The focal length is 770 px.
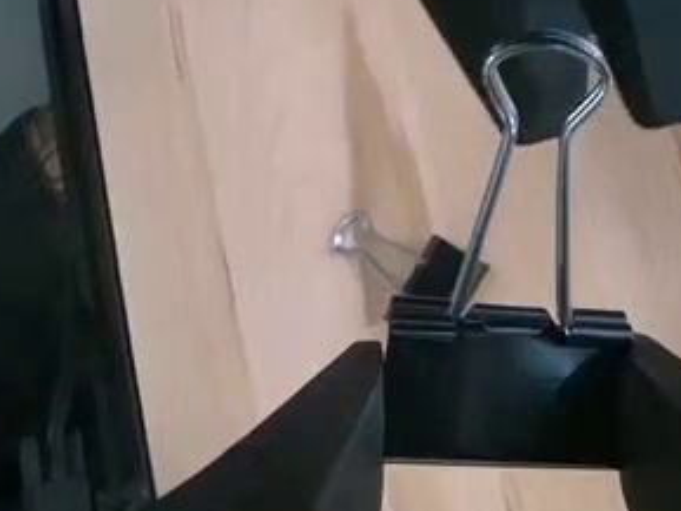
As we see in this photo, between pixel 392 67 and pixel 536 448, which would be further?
pixel 392 67

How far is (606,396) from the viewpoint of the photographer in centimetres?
9.6

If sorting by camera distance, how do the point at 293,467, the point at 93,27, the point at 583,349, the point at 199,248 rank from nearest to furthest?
the point at 293,467 < the point at 583,349 < the point at 199,248 < the point at 93,27

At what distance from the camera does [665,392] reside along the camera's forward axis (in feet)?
0.267

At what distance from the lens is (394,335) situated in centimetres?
9.9

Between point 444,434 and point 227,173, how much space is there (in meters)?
0.214

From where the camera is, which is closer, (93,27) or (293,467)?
(293,467)

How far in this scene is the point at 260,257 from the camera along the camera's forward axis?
0.289 m

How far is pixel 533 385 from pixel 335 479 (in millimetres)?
37

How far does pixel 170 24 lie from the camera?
32.0 cm

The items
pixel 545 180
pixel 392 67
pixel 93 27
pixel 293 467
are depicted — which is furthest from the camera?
pixel 93 27

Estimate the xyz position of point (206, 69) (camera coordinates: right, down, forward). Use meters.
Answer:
(-0.052, -0.074, 0.309)

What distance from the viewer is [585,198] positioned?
0.768 feet

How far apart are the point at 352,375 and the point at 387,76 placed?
0.641ft

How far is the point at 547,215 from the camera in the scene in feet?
0.784

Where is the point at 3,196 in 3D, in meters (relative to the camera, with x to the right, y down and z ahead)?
(-0.271, -0.048, 0.653)

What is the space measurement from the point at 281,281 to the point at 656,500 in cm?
21.0

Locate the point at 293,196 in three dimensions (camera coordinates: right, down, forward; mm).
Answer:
(-16, -22, 284)

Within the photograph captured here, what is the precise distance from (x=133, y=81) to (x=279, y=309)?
0.393 feet

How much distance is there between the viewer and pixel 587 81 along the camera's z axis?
0.303 feet

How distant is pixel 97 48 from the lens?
337 millimetres

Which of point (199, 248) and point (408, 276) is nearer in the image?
point (408, 276)

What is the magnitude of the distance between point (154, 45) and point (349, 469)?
0.915 feet
